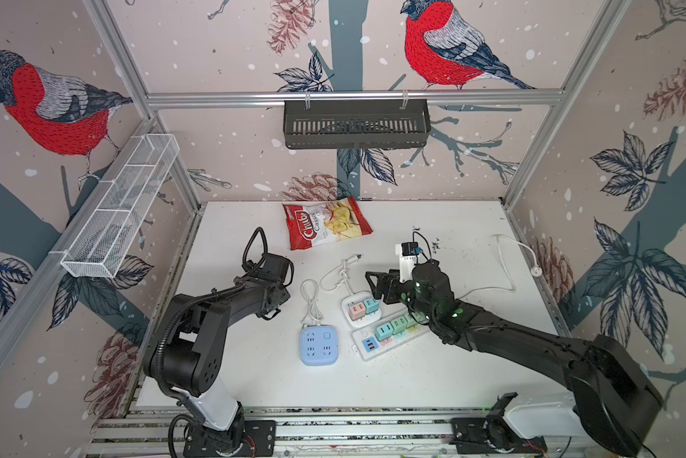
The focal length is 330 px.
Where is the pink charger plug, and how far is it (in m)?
(357, 312), 0.875 m
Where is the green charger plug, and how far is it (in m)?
(397, 325), 0.849 m
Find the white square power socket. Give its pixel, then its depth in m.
(367, 320), 0.903 m
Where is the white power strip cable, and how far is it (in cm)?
(536, 271), 101.8 cm
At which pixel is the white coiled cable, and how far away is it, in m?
(310, 289), 1.001 m
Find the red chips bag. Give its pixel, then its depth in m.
(309, 224), 1.098 m
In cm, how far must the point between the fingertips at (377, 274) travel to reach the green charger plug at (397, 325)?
14.3
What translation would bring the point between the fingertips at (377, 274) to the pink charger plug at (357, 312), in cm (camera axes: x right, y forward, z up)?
-5.2, 2.9, -10.6
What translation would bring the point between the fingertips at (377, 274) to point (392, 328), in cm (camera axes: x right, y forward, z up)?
3.7, -0.2, -13.9
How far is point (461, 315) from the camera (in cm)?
63.0
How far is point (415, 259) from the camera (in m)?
0.738
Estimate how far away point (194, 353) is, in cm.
47.3
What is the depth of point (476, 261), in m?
1.065
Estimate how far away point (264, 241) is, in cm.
81.4
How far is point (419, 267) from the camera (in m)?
0.674
